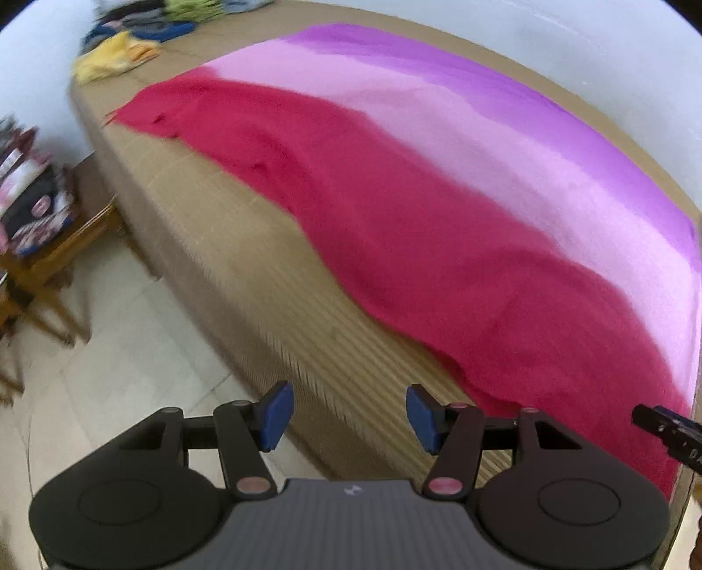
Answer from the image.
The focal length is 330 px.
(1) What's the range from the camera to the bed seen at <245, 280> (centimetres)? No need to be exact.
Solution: 25 cm
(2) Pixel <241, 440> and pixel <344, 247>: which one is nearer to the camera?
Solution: pixel <241, 440>
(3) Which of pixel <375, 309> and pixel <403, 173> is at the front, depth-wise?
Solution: pixel <375, 309>
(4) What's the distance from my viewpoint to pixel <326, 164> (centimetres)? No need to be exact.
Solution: 31 cm
